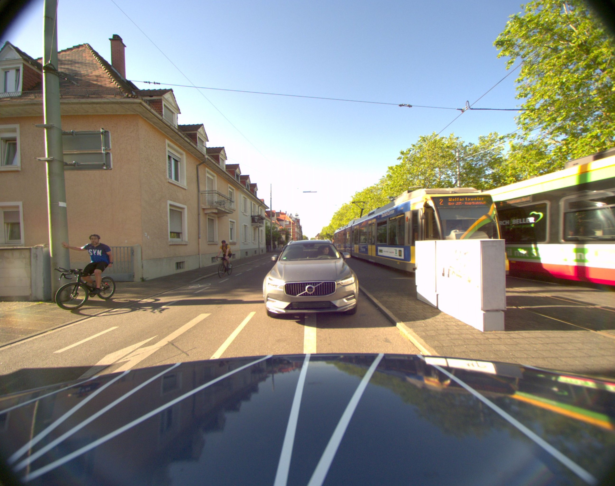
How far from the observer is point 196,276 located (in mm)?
11403

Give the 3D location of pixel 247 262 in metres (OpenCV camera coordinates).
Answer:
(-5.44, 1.52, 19.21)

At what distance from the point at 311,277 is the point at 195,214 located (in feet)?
40.3

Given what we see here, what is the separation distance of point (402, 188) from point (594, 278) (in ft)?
75.1

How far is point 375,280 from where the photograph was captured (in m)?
8.63

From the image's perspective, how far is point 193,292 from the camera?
7973 mm

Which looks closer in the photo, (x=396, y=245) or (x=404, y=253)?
(x=404, y=253)

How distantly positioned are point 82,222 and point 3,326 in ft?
20.2

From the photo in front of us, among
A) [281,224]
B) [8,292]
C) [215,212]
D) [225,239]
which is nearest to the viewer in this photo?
[8,292]

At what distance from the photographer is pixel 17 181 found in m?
9.21

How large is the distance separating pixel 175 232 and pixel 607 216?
15.9 meters

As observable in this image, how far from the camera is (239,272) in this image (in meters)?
13.4

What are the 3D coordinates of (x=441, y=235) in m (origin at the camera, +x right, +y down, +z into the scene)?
(5.07, -0.38, 8.21)

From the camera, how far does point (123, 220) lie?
30.2 feet

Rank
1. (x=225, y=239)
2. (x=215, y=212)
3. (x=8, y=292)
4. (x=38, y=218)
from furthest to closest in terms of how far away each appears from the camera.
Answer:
(x=225, y=239)
(x=215, y=212)
(x=38, y=218)
(x=8, y=292)

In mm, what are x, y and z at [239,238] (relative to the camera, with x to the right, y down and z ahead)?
(-7074, -681, 21895)

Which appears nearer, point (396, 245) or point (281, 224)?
point (396, 245)

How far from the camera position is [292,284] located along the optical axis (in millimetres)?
3915

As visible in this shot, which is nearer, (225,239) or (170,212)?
(170,212)

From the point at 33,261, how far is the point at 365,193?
1939 inches

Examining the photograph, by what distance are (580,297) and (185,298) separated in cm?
1115

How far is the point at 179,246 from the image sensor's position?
1188 centimetres

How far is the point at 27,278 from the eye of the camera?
5776 millimetres
